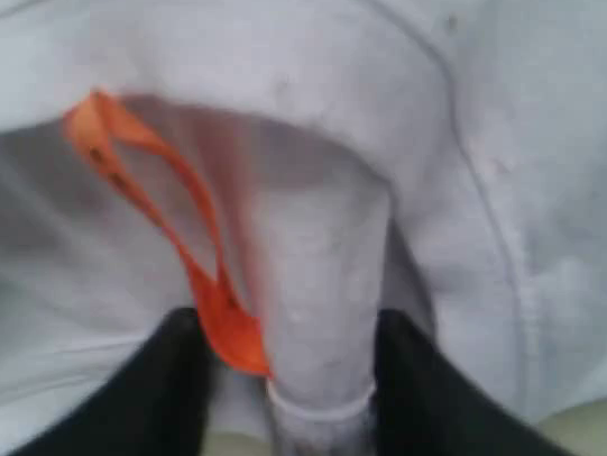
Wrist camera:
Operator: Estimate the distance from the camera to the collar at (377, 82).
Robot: about 9.1 cm
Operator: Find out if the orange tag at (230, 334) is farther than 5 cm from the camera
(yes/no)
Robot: yes
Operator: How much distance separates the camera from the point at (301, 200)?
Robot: about 9.1 cm
